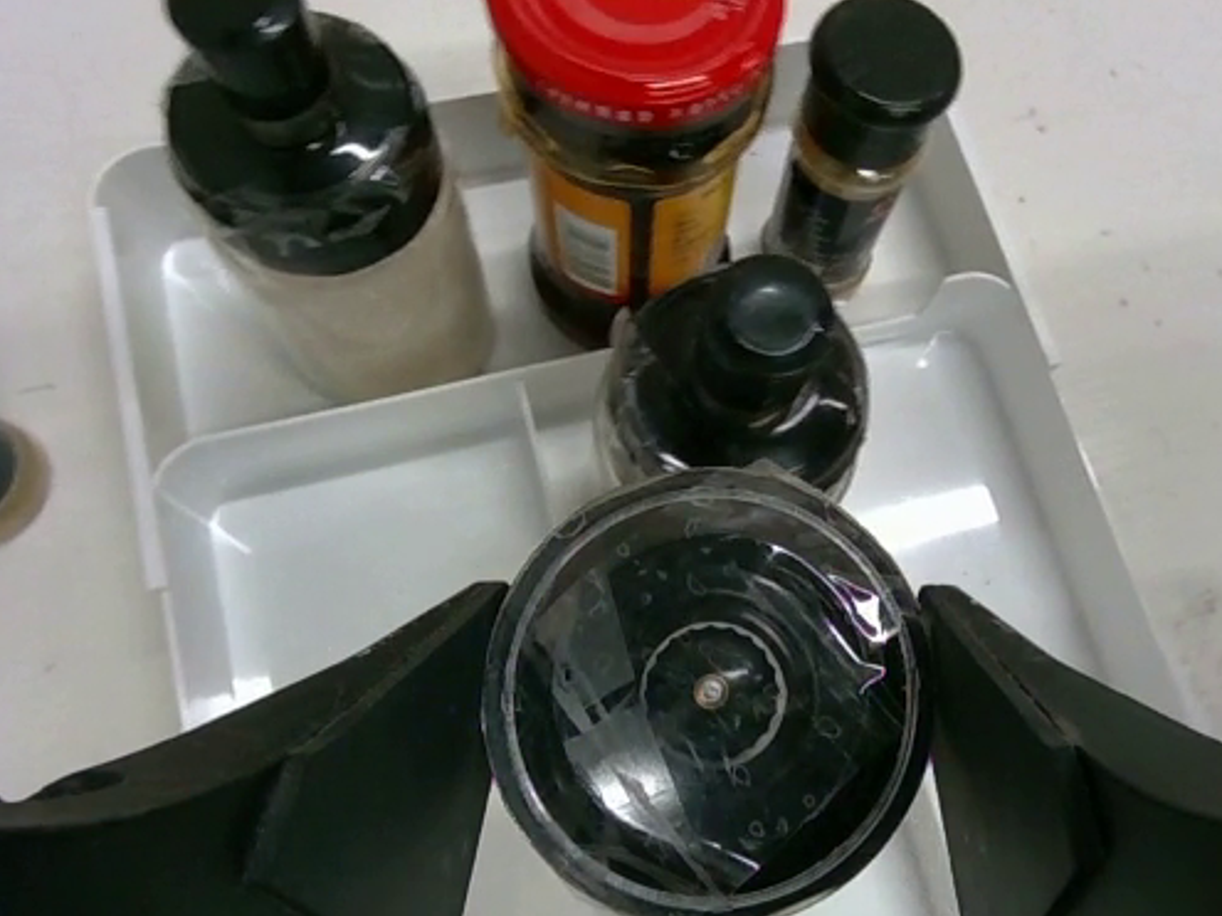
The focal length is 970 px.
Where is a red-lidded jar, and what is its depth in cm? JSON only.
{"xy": [633, 3], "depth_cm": 20.1}
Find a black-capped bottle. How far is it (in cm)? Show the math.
Location: (299, 129)
Edge pixels: (203, 210), (431, 128)
Size in the image = √((431 - 203)² + (210 - 128)²) = 242 px
Actual size ≈ 5.2 cm
Distance = focal length · actual size / size in the image = 970 · 5.2 / 242 = 20.8 cm
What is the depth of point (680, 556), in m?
0.133
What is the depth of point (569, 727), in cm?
12.8
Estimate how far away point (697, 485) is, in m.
0.135
